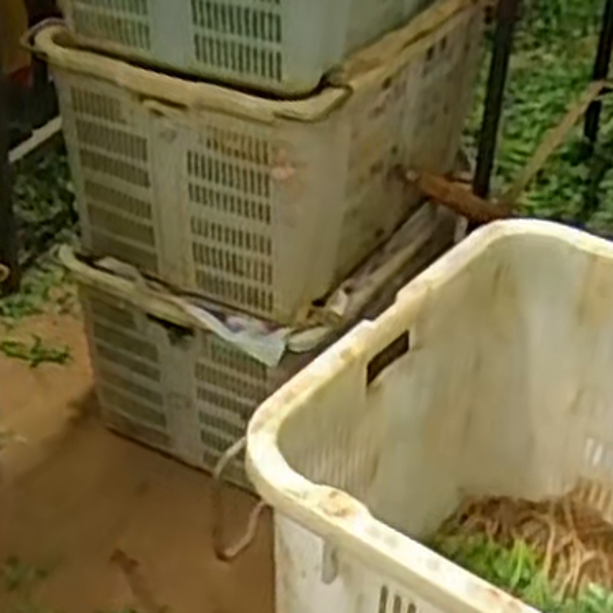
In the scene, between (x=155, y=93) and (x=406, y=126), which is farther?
(x=406, y=126)

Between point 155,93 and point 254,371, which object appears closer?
point 155,93

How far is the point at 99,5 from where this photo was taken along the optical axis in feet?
4.578

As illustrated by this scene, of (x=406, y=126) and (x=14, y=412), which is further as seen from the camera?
(x=14, y=412)

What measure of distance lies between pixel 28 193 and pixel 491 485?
61.52 inches

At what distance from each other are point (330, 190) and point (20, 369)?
853 millimetres

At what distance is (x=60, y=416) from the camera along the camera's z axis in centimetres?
189.3

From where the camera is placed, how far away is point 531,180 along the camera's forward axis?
2567 millimetres

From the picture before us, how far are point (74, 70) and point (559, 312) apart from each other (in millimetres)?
740

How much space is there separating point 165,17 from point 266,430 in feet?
2.443

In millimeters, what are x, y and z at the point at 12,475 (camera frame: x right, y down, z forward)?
(-490, 282, 1791)

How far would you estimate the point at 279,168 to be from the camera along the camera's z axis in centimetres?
138.0

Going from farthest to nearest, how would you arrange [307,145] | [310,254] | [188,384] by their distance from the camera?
[188,384] > [310,254] > [307,145]

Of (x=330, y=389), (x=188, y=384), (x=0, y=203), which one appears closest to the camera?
(x=330, y=389)

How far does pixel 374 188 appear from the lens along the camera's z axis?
1.582 m

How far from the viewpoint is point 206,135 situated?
4.592 ft

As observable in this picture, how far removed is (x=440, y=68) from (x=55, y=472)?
2.967ft

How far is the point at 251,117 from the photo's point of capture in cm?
134.9

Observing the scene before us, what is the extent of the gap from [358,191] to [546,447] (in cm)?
51.6

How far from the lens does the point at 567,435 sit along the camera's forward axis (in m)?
1.157

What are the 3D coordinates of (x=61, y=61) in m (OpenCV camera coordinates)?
(-0.334, -0.335, 1.455)

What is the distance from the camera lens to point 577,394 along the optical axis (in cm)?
116.3

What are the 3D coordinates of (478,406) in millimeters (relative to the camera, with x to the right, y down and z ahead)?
(168, 97, 1087)
